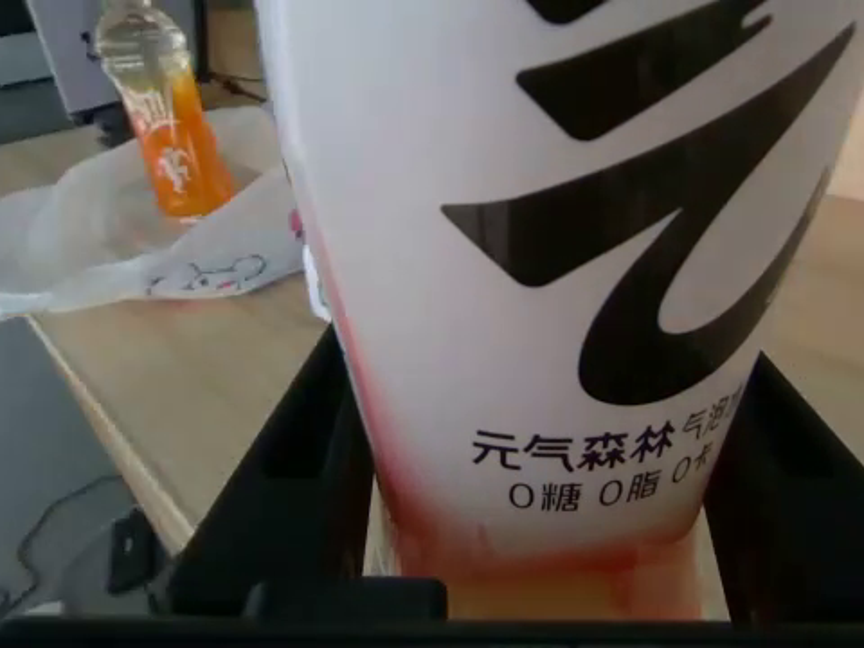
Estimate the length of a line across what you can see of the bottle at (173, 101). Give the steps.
Physical size ≈ 5.6 cm
Edges: (131, 116), (197, 94)
Apparent size = √((197 − 131)² + (116 − 94)²) = 70 px
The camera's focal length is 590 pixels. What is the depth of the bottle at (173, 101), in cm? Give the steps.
Depth = focal length × physical size ÷ apparent size = 590 × 5.6 ÷ 70 = 47.2 cm
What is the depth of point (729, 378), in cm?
7.3
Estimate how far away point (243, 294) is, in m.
0.433
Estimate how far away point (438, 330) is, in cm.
6.2
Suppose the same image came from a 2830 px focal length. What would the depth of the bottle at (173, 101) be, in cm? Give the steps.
Depth = focal length × physical size ÷ apparent size = 2830 × 5.6 ÷ 70 = 226.4 cm
